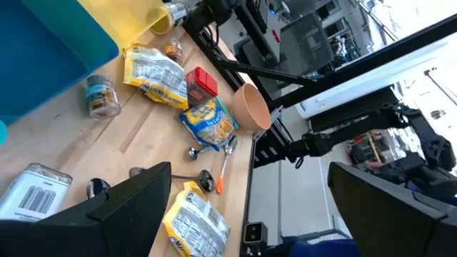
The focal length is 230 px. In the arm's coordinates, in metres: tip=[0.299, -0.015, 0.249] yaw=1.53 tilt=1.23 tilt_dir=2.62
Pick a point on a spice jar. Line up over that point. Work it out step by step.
Spice jar: pixel (202, 84)
Spot straight below the gripper: (42, 242)
Offset right in the image ~ 0.132 m
Offset up in the image ~ 0.305 m
Image right, in the arm's axes = (cos(yaw), sin(yaw)) = (cos(1.53), sin(1.53)) = (0.041, 0.999)
Image up, in the arm's axes = (-sin(yaw), cos(yaw)) = (-0.999, 0.041)
Move = offset right * image right + offset up * image up = 0.132 * (0.041, 0.999) + 0.305 * (-0.999, 0.041) = (-0.299, 0.144) m
Target = tip + move = (0.299, -0.015) + (-0.299, 0.144) = (0.000, 0.129) m
Length of the move = sqrt((-0.299)**2 + 0.144**2) = 0.332 m
Lined up before the move (within 0.02 m)? 0.332 >= 0.02, so no
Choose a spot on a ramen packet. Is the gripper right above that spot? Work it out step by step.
Ramen packet: pixel (153, 73)
Spot straight below the gripper: (42, 242)
Offset right in the image ~ 0.042 m
Offset up in the image ~ 0.276 m
Image right, in the arm's axes = (cos(yaw), sin(yaw)) = (cos(1.53), sin(1.53)) = (0.041, 0.999)
Image up, in the arm's axes = (-sin(yaw), cos(yaw)) = (-0.999, 0.041)
Move = offset right * image right + offset up * image up = 0.042 * (0.041, 0.999) + 0.276 * (-0.999, 0.041) = (-0.274, 0.053) m
Target = tip + move = (0.299, -0.015) + (-0.274, 0.053) = (0.025, 0.038) m
Length of the move = sqrt((-0.274)**2 + 0.053**2) = 0.279 m
Lined up (within 0.02 m)? 0.279 >= 0.02, so no
